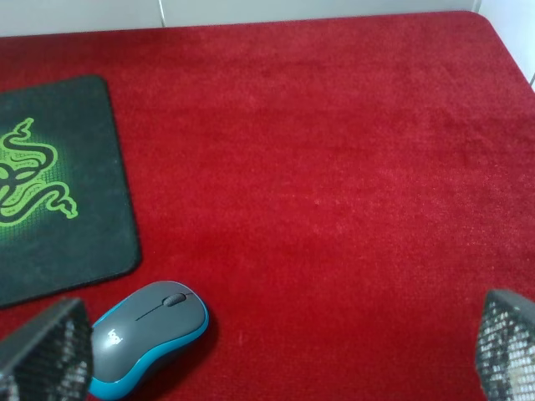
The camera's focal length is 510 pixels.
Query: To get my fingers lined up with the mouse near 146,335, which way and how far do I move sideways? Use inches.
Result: Left: 3.1 in.
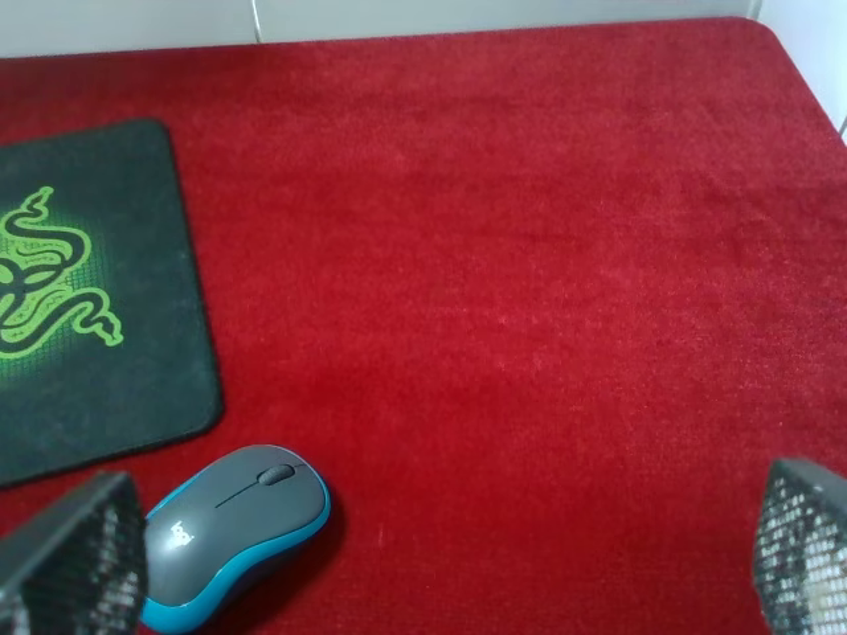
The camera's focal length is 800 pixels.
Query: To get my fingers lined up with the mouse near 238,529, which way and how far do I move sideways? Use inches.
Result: Left: 3.0 in.
